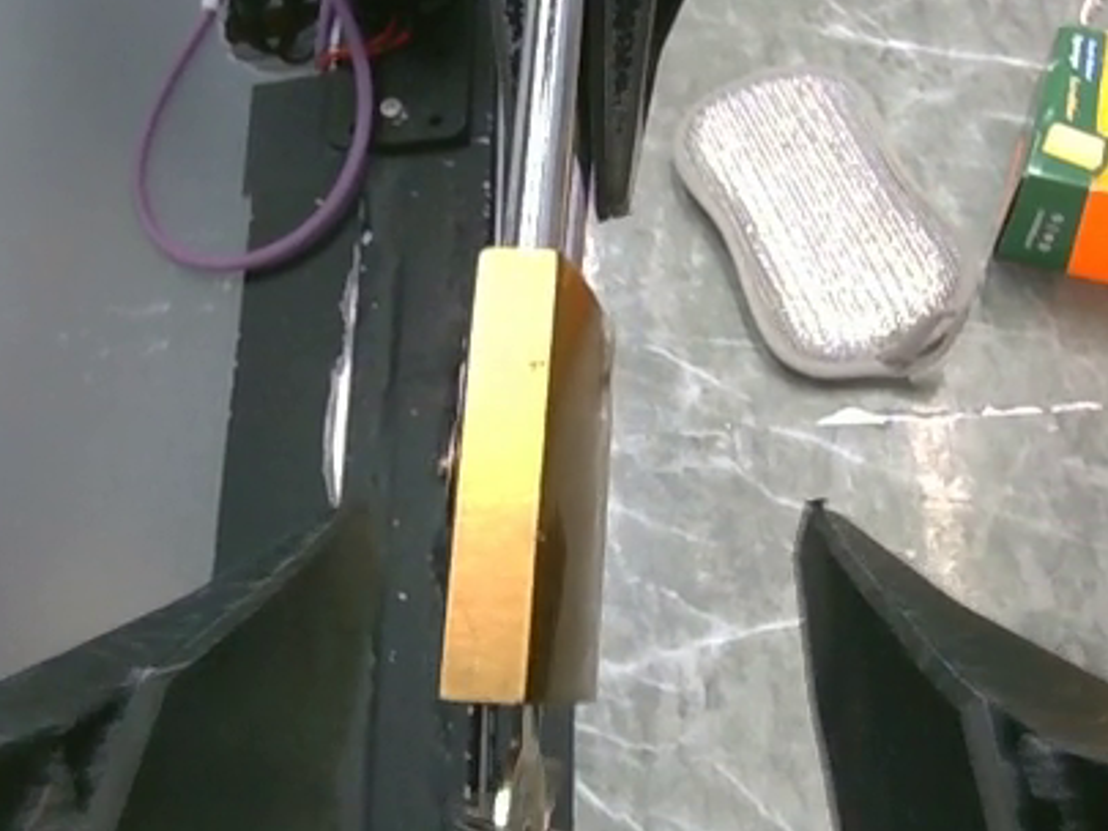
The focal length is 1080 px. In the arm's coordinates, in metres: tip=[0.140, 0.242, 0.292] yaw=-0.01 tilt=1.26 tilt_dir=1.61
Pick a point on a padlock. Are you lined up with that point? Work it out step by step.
Padlock: at (523, 479)
Spot straight below the gripper: (580, 537)
Error right in the picture ≈ 0.003 m
Error up in the picture ≈ -0.006 m (as if seen from straight overhead; perspective puts the point's pixel above the landing spot)
Picture right, in the arm's axes = (cos(yaw), sin(yaw)) = (cos(-0.01), sin(-0.01)) = (1.000, -0.010)
Picture up, in the arm's axes = (-sin(yaw), cos(yaw)) = (0.010, 1.000)
Move = error right × picture right + error up × picture up = 0.003 × (1.000, -0.010) + (-0.006) × (0.010, 1.000) = (0.003, -0.006) m
Target = tip + move = (0.140, 0.242) + (0.003, -0.006) = (0.143, 0.236) m
Distance to move = √(0.003² + (-0.006)²) = 0.007 m
Lined up (within 0.02 m)? 0.007 < 0.02, so yes
